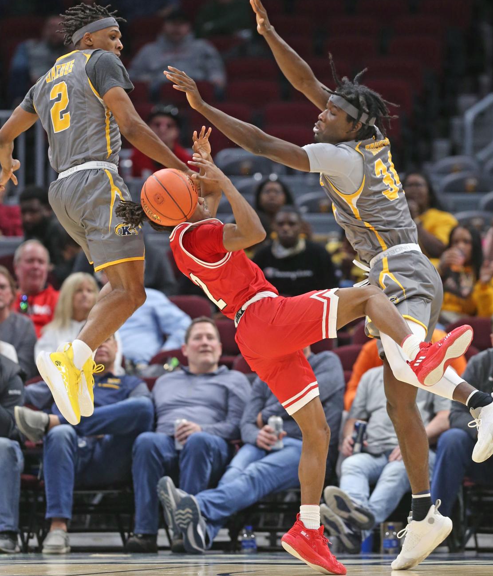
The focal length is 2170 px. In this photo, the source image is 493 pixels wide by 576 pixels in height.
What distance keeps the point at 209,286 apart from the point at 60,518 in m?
3.58

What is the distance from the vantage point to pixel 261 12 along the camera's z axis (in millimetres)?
11755

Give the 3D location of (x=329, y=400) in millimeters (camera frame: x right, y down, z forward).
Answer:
(561, 757, 14570)

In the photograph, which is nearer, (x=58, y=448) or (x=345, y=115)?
(x=345, y=115)

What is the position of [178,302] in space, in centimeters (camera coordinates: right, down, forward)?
(-56, 12, 1775)

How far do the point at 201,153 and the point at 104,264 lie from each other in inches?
30.1

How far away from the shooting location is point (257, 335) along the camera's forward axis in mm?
10203

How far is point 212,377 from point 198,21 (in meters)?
14.1

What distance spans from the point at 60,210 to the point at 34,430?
3243 millimetres

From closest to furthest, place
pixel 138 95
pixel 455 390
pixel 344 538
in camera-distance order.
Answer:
pixel 455 390 → pixel 344 538 → pixel 138 95

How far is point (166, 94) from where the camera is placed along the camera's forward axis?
82.1 ft

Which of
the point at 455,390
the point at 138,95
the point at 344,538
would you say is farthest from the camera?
the point at 138,95

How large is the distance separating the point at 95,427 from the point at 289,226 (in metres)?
3.86

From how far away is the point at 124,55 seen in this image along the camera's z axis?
2850cm

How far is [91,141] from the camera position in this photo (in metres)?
10.7

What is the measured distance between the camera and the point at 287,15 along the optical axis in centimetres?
2885

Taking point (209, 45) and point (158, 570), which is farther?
point (209, 45)

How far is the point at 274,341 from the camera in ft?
33.2

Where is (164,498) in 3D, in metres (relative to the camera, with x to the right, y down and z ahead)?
(-0.50, 1.28, 13.18)

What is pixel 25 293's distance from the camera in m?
17.9

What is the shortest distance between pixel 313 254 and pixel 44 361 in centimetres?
731

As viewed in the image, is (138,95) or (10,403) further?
(138,95)

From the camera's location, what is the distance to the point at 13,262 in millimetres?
19007
